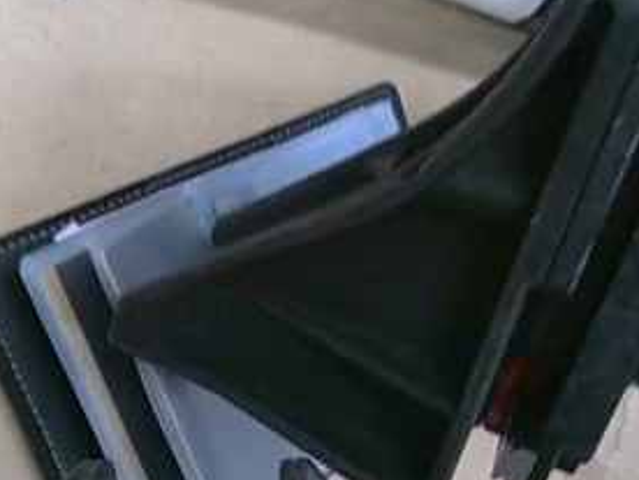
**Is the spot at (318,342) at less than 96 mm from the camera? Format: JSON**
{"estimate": false}

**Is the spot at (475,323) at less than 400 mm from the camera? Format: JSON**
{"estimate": true}

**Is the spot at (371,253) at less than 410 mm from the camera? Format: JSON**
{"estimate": true}

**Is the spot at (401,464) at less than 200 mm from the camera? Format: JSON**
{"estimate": true}

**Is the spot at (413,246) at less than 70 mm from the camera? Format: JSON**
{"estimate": false}

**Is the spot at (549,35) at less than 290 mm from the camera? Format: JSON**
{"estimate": true}

